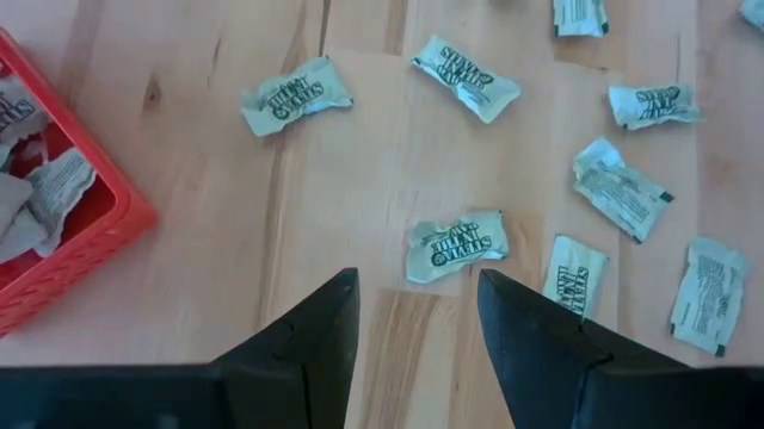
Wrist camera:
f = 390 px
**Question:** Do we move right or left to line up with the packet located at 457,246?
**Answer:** right

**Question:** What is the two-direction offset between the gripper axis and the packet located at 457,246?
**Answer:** 0.026 meters right and 0.025 meters down

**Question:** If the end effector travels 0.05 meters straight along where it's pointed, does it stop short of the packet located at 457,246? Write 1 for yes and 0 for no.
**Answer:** 1

